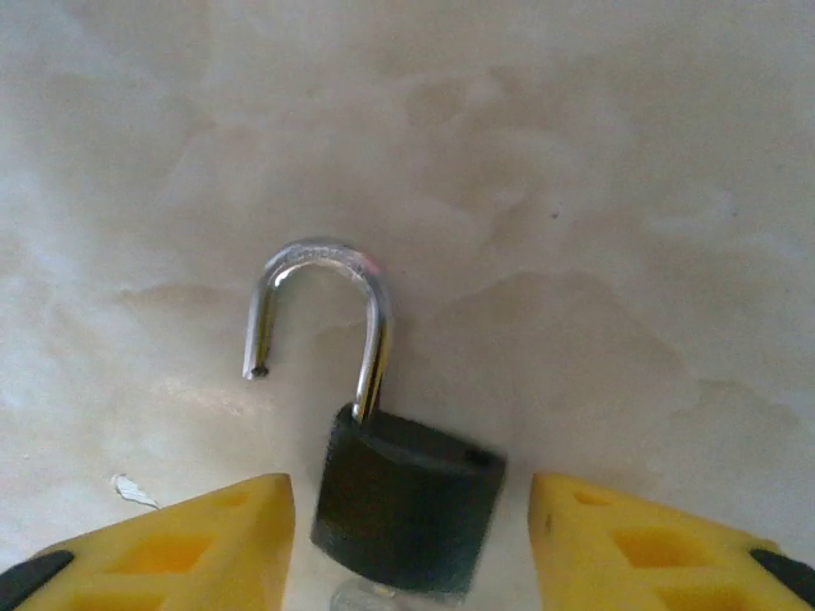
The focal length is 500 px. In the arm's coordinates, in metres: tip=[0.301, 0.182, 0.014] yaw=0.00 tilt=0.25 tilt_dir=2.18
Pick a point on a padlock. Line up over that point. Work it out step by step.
Padlock: at (405, 499)
Spot straight below the gripper: (411, 500)
Gap right in the image ≈ 0.000 m
Gap up in the image ≈ 0.005 m
Image right, in the arm's axes = (cos(yaw), sin(yaw)) = (cos(0.00), sin(0.00)) = (1.000, 0.000)
Image up, in the arm's axes = (-sin(yaw), cos(yaw)) = (0.000, 1.000)
Move = gap right * image right + gap up * image up = 0.000 * (1.000, 0.000) + 0.005 * (0.000, 1.000) = (0.000, 0.005) m
New position = tip + move = (0.301, 0.182) + (0.000, 0.005) = (0.301, 0.187) m
Distance to move = sqrt(0.000^2 + 0.005^2) = 0.005 m
Already lined up (within 0.02 m)? 0.005 < 0.02, so yes
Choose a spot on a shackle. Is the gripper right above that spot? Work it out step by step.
Shackle: at (321, 252)
Spot straight below the gripper: (411, 500)
Gap right in the image ≈ -0.017 m
Gap up in the image ≈ 0.045 m
Image right, in the arm's axes = (cos(yaw), sin(yaw)) = (cos(0.00), sin(0.00)) = (1.000, 0.000)
Image up, in the arm's axes = (-sin(yaw), cos(yaw)) = (0.000, 1.000)
Move = gap right * image right + gap up * image up = -0.017 * (1.000, 0.000) + 0.045 * (0.000, 1.000) = (-0.017, 0.045) m
New position = tip + move = (0.301, 0.182) + (-0.017, 0.045) = (0.284, 0.227) m
Distance to move = sqrt((-0.017)^2 + 0.045^2) = 0.048 m
Lined up (within 0.02 m)? 0.048 >= 0.02, so no
